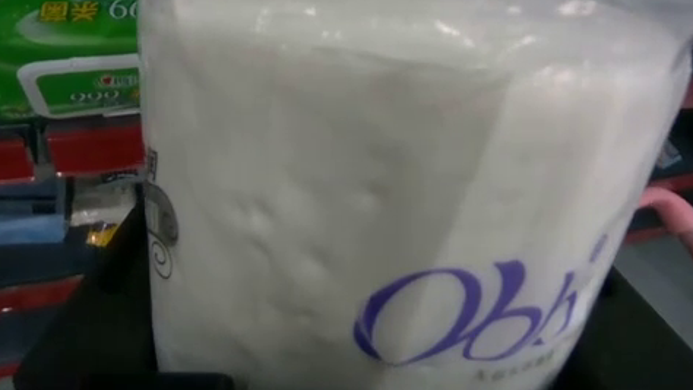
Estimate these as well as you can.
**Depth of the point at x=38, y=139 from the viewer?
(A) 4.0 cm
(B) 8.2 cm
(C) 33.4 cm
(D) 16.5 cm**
C

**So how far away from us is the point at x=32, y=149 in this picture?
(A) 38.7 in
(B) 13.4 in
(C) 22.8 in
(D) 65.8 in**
B

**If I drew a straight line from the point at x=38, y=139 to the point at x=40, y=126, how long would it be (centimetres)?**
1.2 cm.

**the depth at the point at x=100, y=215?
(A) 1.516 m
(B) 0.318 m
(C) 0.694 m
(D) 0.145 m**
C

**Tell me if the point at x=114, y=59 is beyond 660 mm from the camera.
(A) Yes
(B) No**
B

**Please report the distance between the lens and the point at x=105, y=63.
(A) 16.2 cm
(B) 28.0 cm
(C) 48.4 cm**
B

